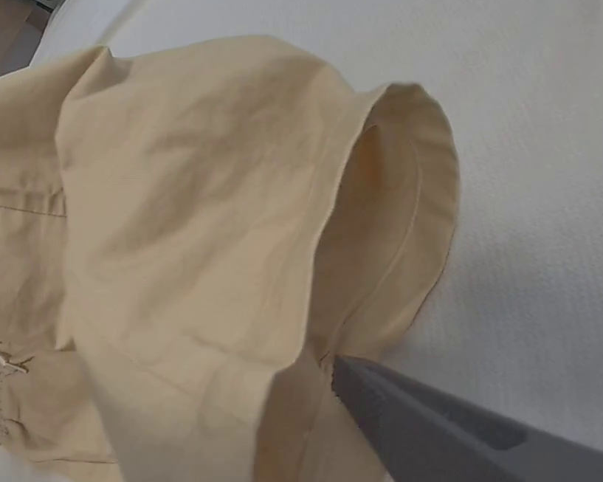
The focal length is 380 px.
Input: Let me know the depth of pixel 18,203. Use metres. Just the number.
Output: 0.17
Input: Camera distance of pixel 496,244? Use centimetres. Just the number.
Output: 14
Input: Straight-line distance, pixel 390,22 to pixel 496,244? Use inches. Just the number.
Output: 5
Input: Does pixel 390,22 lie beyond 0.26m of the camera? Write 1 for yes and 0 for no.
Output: 0
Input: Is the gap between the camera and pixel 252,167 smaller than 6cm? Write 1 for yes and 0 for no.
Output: 0
